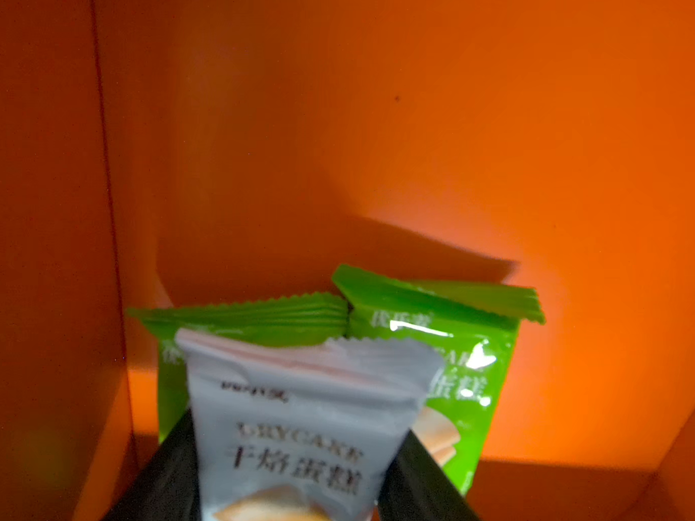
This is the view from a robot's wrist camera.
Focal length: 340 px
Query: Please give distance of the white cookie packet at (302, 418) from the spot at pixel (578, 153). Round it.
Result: Measured in 3D, the distance from the white cookie packet at (302, 418) to the spot at pixel (578, 153) is 3 inches.
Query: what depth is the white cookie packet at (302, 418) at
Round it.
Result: Along the camera's viewing axis, the white cookie packet at (302, 418) is 3 inches out.
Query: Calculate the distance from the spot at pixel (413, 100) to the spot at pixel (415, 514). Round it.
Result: A straight line from the spot at pixel (413, 100) to the spot at pixel (415, 514) would be 3 inches long.
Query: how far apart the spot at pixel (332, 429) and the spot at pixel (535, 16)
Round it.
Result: distance from the spot at pixel (332, 429) to the spot at pixel (535, 16) is roughly 4 inches
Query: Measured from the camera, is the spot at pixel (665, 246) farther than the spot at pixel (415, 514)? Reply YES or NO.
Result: YES
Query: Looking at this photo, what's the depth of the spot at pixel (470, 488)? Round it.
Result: The camera sees the spot at pixel (470, 488) at a depth of 5 inches.
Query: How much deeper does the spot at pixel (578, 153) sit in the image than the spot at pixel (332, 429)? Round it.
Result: The distance from the camera to the spot at pixel (578, 153) minus the distance to the spot at pixel (332, 429) comes out to 1 inch.
